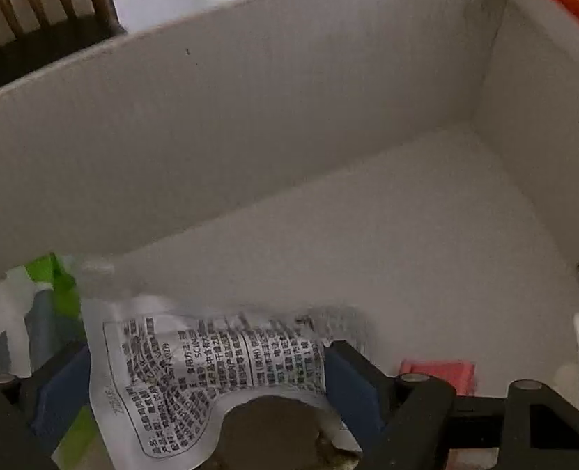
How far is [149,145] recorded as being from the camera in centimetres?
18.7

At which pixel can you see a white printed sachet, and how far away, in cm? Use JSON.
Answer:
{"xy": [205, 361], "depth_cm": 14.6}

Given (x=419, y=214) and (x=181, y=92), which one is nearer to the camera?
(x=181, y=92)

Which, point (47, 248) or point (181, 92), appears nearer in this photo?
point (181, 92)

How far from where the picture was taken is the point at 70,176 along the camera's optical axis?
7.06 inches

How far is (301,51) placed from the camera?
18.4 centimetres

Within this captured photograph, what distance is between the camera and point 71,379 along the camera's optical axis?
11.2 cm

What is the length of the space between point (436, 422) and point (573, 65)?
0.16 meters

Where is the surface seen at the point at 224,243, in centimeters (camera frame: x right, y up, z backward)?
(-3.0, -0.4, -23.9)

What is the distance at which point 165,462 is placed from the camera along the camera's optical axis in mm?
134

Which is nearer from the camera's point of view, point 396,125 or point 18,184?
point 18,184

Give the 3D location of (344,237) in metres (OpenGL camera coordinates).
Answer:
(0.025, -0.001, -0.240)

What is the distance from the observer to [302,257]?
236mm

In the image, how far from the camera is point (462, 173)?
258mm

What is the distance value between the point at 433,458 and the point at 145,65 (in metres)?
0.14

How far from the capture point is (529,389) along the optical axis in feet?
0.30

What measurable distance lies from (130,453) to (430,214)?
17.3 cm

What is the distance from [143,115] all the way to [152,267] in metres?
0.08
